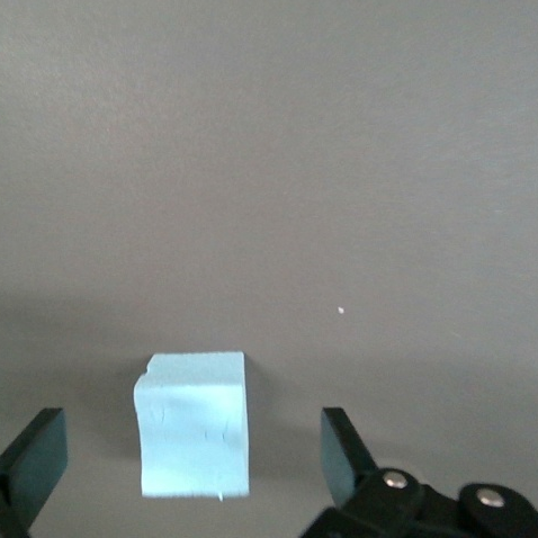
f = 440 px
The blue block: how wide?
2.3 in
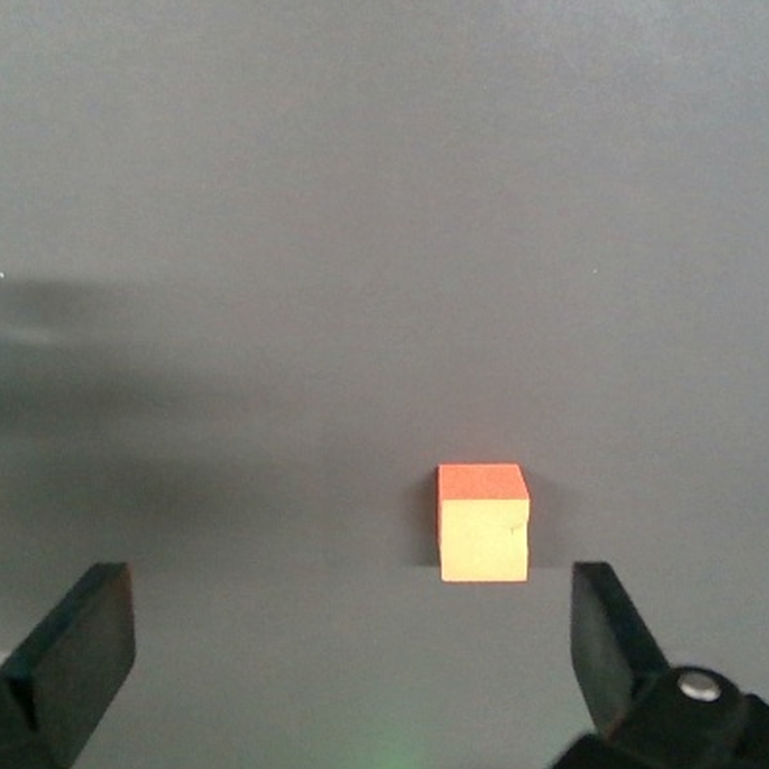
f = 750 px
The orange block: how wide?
2.5 in
